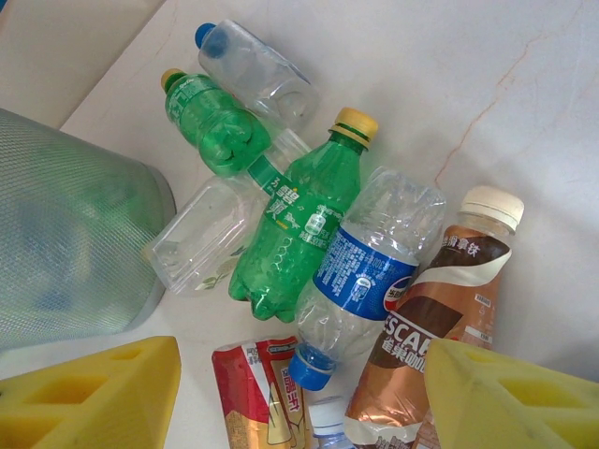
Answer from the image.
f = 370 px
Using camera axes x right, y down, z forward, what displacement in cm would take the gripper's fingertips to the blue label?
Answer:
(3.7, -0.1, 12.3)
